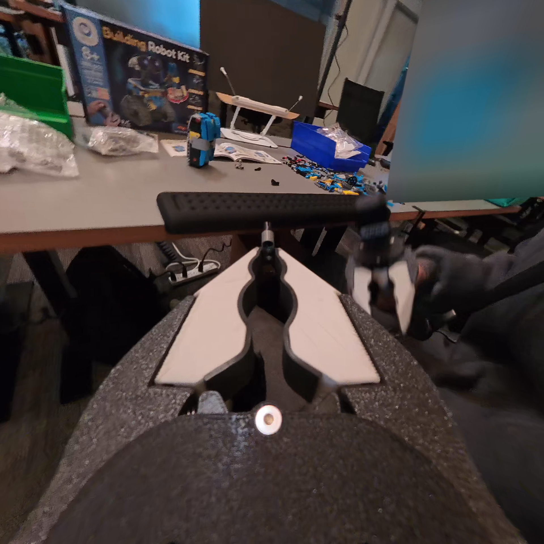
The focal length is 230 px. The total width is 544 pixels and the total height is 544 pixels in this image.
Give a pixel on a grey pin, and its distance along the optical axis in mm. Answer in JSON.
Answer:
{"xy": [267, 235], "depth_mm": 140}

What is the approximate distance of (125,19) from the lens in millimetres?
1894

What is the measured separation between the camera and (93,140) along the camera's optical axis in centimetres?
46.4

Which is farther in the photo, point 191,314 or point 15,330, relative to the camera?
point 15,330

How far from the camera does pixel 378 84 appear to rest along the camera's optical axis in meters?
4.95

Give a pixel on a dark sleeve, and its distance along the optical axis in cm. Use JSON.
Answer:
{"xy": [459, 271], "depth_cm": 37.6}

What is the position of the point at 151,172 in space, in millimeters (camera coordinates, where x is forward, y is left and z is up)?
(497, 263, 216)

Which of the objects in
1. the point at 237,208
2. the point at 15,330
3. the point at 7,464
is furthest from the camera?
the point at 15,330

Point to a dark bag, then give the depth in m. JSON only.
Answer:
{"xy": [112, 300], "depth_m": 0.610}

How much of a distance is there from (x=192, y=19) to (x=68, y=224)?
286.2cm

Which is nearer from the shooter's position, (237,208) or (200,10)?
(237,208)

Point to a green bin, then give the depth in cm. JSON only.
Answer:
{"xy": [32, 91], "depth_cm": 59.1}

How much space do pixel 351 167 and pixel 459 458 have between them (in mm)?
1043

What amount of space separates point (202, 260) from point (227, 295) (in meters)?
1.19

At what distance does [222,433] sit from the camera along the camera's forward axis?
4.9 cm

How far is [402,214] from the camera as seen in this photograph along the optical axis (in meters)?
0.74

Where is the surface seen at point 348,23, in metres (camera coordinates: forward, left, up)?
(3.923, -1.322, 4.274)

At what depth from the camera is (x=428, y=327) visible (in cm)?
40.3

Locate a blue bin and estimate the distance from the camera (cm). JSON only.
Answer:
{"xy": [326, 147], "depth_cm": 86.5}

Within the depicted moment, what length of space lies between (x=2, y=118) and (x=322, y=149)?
0.85 m

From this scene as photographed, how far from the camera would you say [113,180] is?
0.43 meters

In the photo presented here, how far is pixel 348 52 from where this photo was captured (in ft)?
13.87

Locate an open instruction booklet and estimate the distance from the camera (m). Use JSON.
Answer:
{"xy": [244, 153], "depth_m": 0.746}
